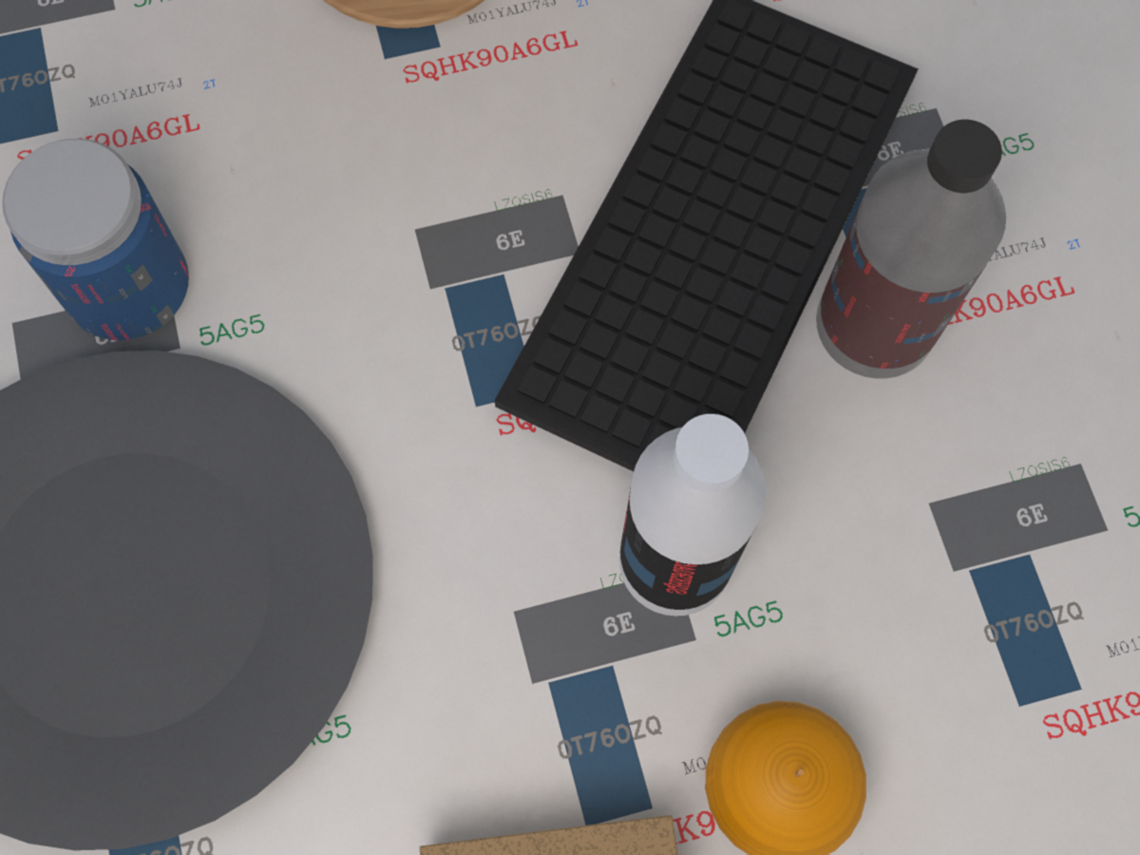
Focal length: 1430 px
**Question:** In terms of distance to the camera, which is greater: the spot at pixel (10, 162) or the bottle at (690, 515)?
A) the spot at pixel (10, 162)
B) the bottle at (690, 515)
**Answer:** A

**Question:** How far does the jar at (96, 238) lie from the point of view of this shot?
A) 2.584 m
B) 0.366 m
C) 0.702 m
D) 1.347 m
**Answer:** C

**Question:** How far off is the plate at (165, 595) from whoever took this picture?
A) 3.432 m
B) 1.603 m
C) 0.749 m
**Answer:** C

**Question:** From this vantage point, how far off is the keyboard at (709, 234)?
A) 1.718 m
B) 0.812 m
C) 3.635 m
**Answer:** B

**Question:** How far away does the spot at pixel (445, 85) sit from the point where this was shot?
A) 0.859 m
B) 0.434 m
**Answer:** A

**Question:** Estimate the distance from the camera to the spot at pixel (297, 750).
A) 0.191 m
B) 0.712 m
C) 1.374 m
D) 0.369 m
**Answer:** B

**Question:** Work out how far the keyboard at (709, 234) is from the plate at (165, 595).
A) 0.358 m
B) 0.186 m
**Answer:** A

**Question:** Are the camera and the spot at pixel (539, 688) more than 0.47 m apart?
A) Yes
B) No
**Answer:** A

